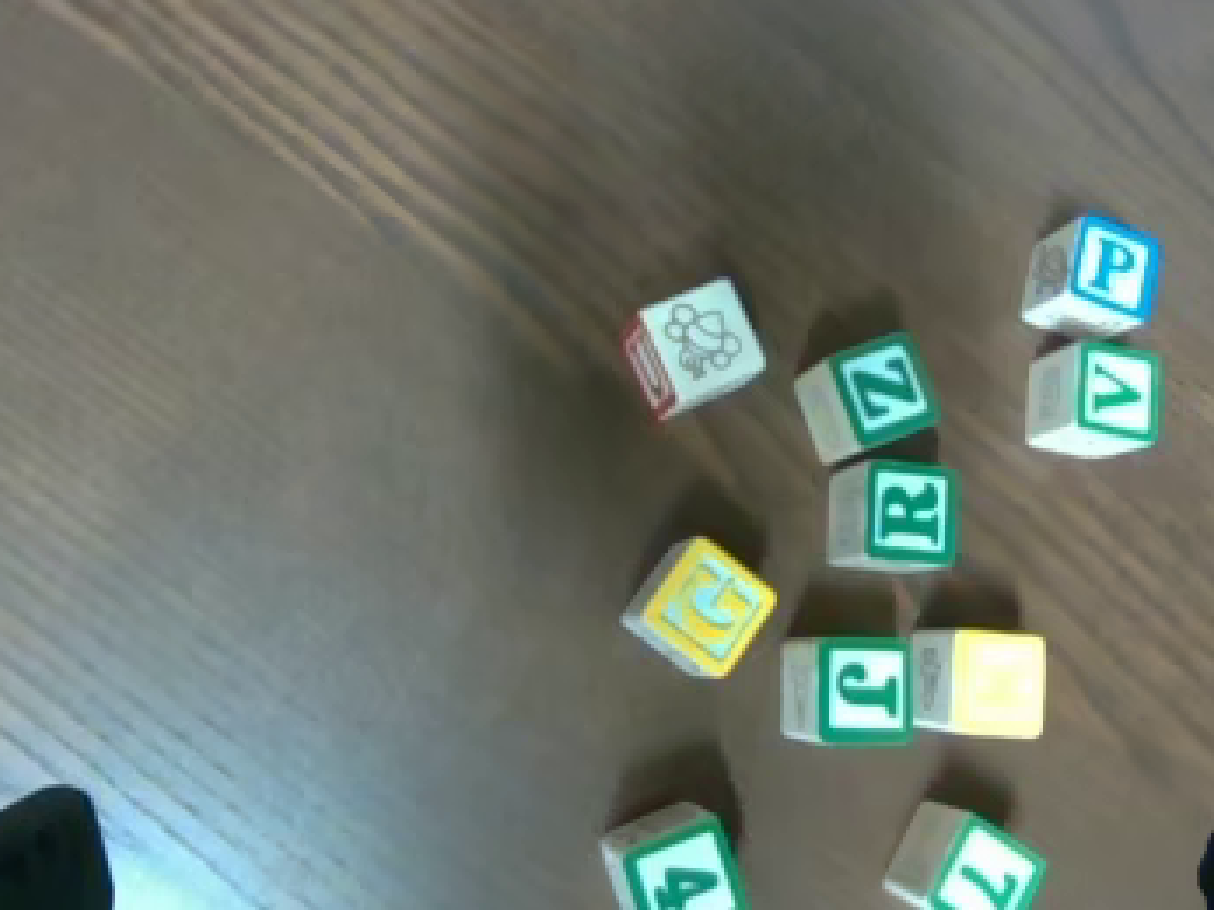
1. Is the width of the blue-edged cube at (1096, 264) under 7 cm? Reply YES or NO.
YES.
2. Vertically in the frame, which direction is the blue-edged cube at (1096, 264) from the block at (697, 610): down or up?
up
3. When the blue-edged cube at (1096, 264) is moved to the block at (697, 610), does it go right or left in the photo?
left
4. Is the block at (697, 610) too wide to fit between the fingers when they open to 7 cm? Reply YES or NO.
NO.
